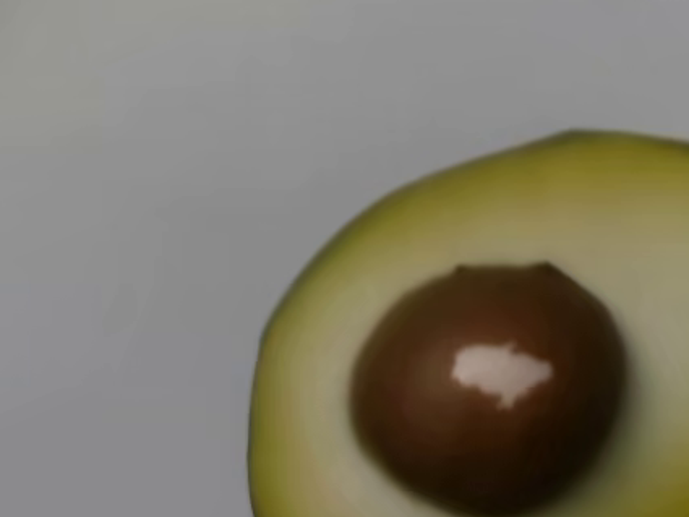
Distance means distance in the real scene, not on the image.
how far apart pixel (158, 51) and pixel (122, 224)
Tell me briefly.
Pixel (158, 51) and pixel (122, 224) sit about 3.6 centimeters from each other.
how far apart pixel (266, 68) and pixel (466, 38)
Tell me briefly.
Pixel (266, 68) and pixel (466, 38) sit about 3.7 centimeters from each other.
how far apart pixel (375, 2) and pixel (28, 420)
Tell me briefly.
Pixel (375, 2) and pixel (28, 420) sit about 11.6 centimeters from each other.
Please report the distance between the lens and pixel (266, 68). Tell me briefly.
Pixel (266, 68) is at a depth of 18.6 centimeters.
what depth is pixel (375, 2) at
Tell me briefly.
From the lens, pixel (375, 2) is about 17.8 centimeters away.
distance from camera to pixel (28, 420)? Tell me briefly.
The distance between the lens and pixel (28, 420) is 21.4 centimeters.
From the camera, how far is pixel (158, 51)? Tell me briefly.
Pixel (158, 51) appears at a camera distance of 19.0 centimeters.
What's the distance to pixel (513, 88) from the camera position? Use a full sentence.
From where the picture was taken, pixel (513, 88) is about 17.7 centimeters away.
